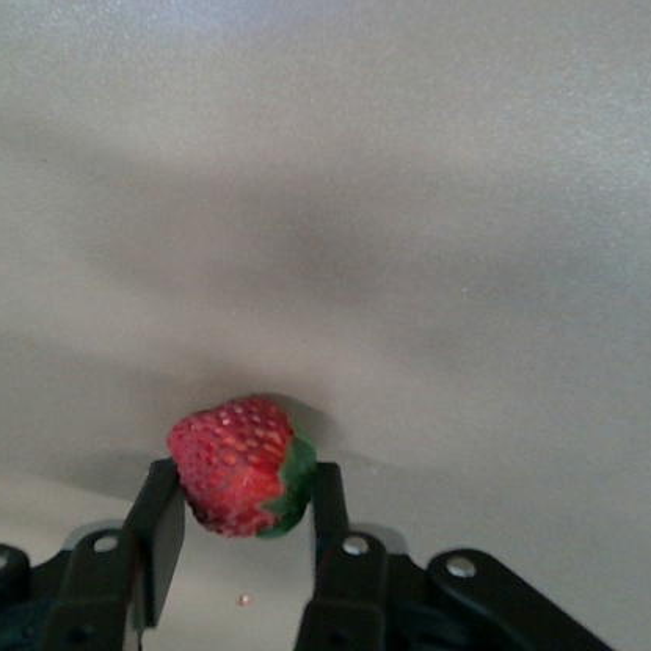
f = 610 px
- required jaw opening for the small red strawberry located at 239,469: 3.2cm.
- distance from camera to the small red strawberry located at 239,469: 13.6cm.
